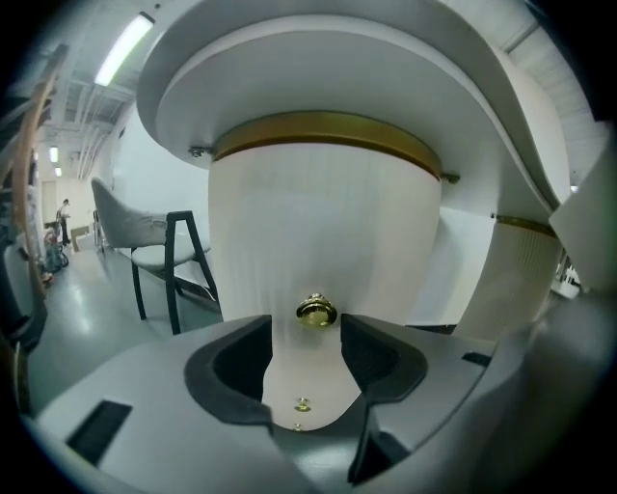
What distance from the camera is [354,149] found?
0.09m

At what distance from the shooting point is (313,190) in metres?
0.09

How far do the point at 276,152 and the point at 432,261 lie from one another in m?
0.83

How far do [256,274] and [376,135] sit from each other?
5.47 inches

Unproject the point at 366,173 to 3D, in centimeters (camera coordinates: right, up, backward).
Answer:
(4.2, 5.0, -9.3)

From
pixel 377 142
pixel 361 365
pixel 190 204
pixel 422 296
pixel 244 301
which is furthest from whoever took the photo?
pixel 190 204

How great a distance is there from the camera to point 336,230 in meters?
0.10

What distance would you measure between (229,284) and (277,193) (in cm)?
8.9

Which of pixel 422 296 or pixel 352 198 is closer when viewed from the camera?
pixel 352 198

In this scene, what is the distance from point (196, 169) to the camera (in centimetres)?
73.2

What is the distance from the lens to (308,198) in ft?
0.31

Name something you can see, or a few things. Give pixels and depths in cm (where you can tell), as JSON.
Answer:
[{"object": "black-legged chair", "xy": [163, 253]}, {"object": "drawer", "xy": [326, 232], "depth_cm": 9.9}]

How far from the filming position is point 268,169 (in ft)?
0.31

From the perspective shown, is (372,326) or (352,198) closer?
(372,326)

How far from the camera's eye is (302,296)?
0.10 meters

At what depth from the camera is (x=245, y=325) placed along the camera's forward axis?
71mm

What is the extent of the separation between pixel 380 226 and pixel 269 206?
0.265ft

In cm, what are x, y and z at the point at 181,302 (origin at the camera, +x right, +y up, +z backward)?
(-94.4, -43.9, -85.0)
